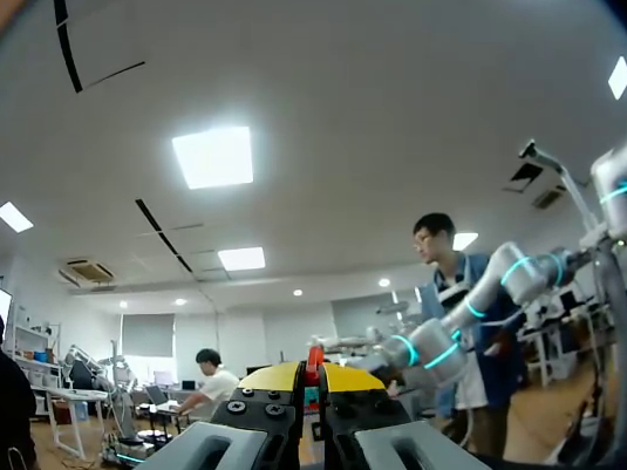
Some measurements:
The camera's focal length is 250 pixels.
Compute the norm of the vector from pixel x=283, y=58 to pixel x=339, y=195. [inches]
Approximately 60.2 inches
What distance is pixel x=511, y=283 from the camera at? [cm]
Approximately 54.4 centimetres
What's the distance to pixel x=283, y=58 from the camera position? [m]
Approximately 1.232 metres
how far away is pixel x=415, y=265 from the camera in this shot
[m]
Approximately 4.492 metres
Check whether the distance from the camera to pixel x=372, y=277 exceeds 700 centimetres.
No
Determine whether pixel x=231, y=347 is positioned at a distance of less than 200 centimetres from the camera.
No
